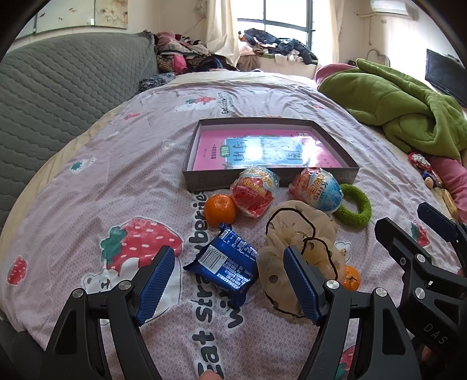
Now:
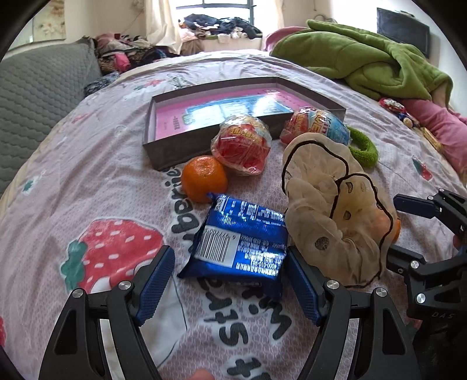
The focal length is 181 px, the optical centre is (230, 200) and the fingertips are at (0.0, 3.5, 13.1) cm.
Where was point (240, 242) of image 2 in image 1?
[225, 261]
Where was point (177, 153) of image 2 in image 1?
[208, 182]
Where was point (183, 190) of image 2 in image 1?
[204, 214]
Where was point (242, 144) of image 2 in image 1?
[250, 194]
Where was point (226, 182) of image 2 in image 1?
[234, 217]
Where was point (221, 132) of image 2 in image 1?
[239, 180]
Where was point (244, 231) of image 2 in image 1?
[230, 256]
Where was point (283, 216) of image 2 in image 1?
[257, 255]
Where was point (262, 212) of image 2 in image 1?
[247, 248]
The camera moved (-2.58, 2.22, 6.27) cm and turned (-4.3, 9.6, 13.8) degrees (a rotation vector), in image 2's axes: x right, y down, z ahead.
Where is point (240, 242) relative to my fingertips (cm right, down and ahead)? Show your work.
In image 1: (225, 261)
Lens distortion: small
With the camera's turn undone = (225, 261) rotated by (4.3, -9.6, -13.8) degrees = (208, 250)
Parallax in x = 208 - 240 = -32 px
Pixels from centre = 208 - 230 = -22 px
Depth = (focal length × move right - pixels from centre × move ahead) / parallax = (181 × (-2.58) - (-22) × 6.27) / (-32) = (-466.98 - (-137.94)) / (-32) = -329.04 / (-32) = 10.3 cm
Right of the camera = (x - centre x) × depth / focal length = (240 - 230) × 10.3 / 181 = 0.6 cm
Down from the camera = (y - centre y) × depth / focal length = (242 - 200) × 10.3 / 181 = 2.4 cm
From the fingertips = (right, down, depth) - fingertips = (0.6, 2.4, 10.3) - (0.0, 3.5, 13.1) = (0.6, -1.1, -2.8) cm
Between the fingers? maybe
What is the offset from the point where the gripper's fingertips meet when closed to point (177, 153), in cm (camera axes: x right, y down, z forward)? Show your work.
In image 1: (208, 182)
Lens distortion: too large to triangulate
Depth by eye ≈ 19.1 cm
Right of the camera ≈ -5.9 cm
Down from the camera ≈ -5.3 cm
From the fingertips = (right, down, depth) - fingertips = (-5.9, -5.3, 19.1) - (0.0, 3.5, 13.1) = (-5.9, -8.8, 6.0) cm
Between the fingers? no
